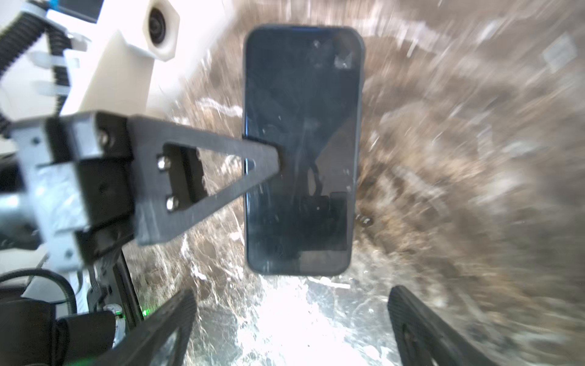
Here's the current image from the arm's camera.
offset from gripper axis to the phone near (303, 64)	right: 0.3 inches / up: 3.6 inches
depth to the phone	4.8 inches
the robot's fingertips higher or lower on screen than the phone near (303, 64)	lower
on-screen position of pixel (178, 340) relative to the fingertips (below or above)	below
